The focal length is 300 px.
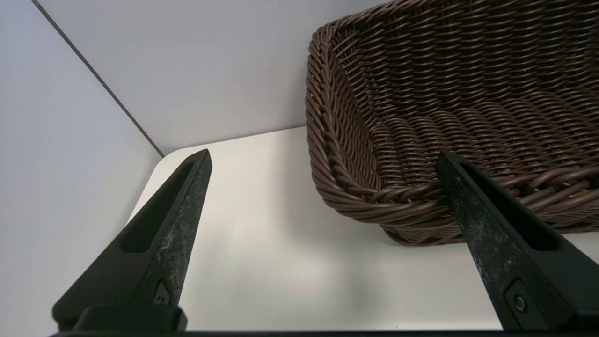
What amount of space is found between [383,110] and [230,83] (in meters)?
0.16

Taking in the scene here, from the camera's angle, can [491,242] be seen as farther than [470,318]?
No

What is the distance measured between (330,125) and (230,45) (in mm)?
166

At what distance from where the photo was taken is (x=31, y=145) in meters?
0.25

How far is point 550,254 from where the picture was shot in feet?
0.23

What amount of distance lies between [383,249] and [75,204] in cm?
27.5

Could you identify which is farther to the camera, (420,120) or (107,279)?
(420,120)

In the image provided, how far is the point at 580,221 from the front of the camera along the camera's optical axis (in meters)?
0.18

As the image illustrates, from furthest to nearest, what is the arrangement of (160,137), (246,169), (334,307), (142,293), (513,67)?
1. (160,137)
2. (246,169)
3. (513,67)
4. (334,307)
5. (142,293)

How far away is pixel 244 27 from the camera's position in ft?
0.90

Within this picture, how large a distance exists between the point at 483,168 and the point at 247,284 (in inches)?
7.99

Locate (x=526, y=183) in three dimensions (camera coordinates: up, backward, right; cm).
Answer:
(-0.7, -11.9, 9.2)

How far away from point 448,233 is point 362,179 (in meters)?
0.06

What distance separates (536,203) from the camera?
0.377 ft

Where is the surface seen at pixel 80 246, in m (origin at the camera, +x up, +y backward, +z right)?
(-0.073, -0.272, -0.197)

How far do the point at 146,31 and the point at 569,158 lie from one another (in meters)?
0.37

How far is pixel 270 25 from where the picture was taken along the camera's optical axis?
0.27m

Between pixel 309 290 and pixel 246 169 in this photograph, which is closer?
pixel 309 290

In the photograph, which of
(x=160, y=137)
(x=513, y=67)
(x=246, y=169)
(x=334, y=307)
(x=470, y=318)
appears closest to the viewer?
(x=470, y=318)

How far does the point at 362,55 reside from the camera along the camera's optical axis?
26.3 cm

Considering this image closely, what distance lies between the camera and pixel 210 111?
0.34m

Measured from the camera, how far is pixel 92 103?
0.31m

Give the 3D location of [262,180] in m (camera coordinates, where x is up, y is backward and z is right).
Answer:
(-0.014, -0.309, -0.035)
